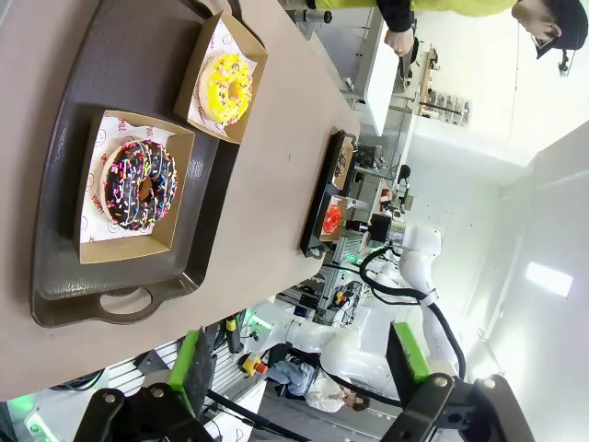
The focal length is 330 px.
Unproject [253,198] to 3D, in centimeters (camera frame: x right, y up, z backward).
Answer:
(-7.5, 5.0, -62.0)

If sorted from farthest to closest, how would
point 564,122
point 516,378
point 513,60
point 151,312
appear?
point 513,60
point 564,122
point 516,378
point 151,312

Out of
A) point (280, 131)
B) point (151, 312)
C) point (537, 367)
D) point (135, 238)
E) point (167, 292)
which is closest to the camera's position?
point (135, 238)

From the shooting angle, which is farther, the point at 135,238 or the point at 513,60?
the point at 513,60

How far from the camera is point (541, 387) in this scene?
1827mm

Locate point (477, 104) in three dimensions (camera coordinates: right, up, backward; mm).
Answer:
(2699, 1773, -4160)

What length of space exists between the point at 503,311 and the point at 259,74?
391.1 centimetres

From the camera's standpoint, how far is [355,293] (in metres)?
2.96

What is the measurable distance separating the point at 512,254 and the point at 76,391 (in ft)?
14.30

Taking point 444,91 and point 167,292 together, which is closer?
point 167,292

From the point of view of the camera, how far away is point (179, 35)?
0.33 m

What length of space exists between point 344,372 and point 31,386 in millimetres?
932

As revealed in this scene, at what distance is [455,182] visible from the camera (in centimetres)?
458.4

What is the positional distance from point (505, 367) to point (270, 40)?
3.46 m

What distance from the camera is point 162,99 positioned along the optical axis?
0.34m

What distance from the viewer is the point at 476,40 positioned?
393.7cm

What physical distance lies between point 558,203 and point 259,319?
10.074ft

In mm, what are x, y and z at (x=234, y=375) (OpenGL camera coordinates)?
(-229, -577, -1180)

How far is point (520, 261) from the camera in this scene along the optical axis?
3.19 metres

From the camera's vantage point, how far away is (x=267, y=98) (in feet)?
1.81

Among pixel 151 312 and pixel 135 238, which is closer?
pixel 135 238

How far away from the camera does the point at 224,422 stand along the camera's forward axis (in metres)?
1.09

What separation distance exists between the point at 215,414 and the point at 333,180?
0.90 metres
